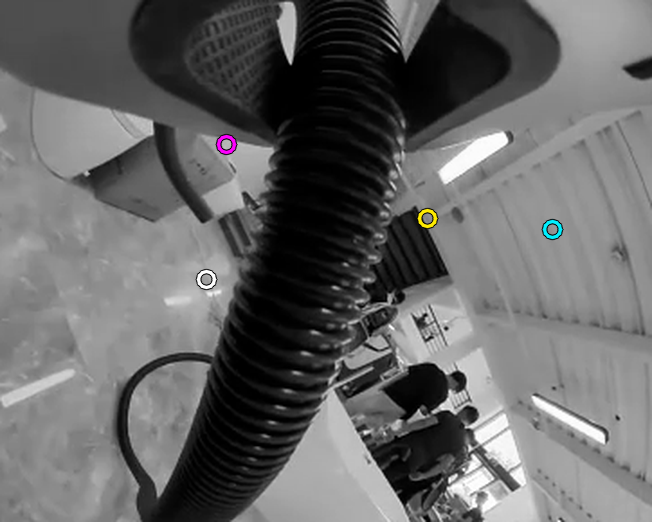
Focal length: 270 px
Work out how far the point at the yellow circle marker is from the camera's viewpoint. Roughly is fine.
Around 13ft
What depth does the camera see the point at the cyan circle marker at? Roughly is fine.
Around 7ft
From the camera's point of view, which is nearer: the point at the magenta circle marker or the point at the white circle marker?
The point at the white circle marker
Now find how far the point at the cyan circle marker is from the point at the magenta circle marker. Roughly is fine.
Around 11ft
